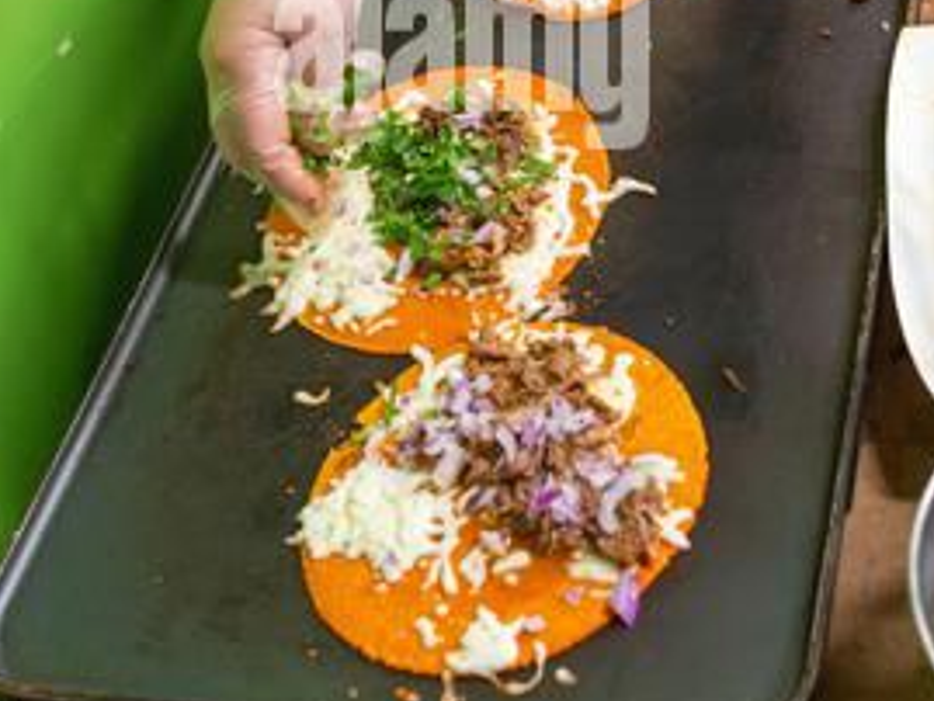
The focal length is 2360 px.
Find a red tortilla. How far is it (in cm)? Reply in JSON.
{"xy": [543, 577], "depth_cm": 85.8}
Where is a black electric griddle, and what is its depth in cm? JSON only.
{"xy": [664, 268], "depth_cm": 94.5}
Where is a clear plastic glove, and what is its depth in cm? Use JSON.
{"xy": [282, 1], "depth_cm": 97.4}
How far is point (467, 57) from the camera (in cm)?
107.0
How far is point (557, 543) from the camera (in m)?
0.860
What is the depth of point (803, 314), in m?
0.906
